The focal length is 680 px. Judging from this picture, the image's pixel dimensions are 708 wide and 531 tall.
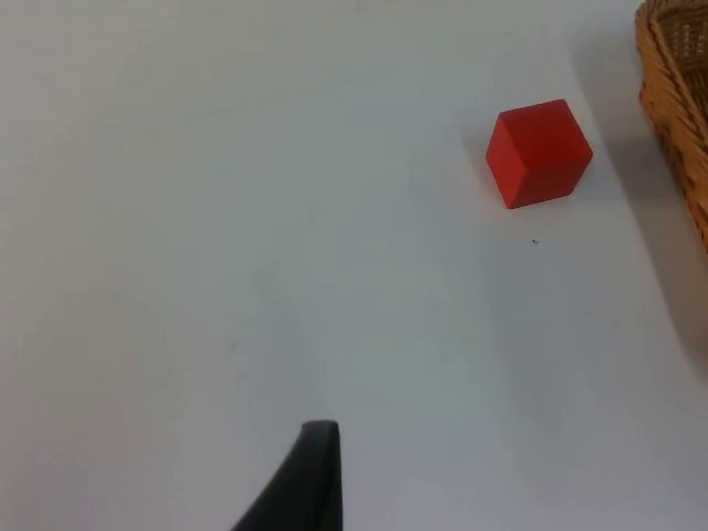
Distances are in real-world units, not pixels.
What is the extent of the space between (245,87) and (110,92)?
0.100 metres

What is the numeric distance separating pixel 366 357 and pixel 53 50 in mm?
345

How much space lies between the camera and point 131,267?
0.445m

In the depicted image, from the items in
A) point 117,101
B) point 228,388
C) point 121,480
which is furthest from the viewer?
point 117,101

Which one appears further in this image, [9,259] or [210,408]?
[9,259]

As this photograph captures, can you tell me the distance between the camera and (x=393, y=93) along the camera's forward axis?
519 mm

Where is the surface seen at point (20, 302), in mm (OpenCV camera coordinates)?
(-212, 16, 430)

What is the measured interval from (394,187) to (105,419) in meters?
0.241

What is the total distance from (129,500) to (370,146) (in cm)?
28.3

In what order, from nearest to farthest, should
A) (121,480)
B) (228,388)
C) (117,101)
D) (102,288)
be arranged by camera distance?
(121,480), (228,388), (102,288), (117,101)

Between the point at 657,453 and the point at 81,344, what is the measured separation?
0.351 m

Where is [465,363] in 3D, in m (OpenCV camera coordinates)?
(0.067, 0.053, 0.422)

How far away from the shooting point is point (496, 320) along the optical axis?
1.431ft

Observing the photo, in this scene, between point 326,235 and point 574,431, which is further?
point 326,235

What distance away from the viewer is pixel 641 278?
0.454 meters

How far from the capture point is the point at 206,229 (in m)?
0.460

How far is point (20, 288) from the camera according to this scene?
17.12 inches

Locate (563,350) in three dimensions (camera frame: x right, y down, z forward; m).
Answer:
(0.129, 0.046, 0.428)

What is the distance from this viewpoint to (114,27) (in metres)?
0.540

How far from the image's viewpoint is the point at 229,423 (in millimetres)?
401

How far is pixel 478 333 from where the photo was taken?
43.2 centimetres

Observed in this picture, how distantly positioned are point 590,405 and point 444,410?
0.089 m

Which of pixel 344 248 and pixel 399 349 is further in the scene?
pixel 344 248
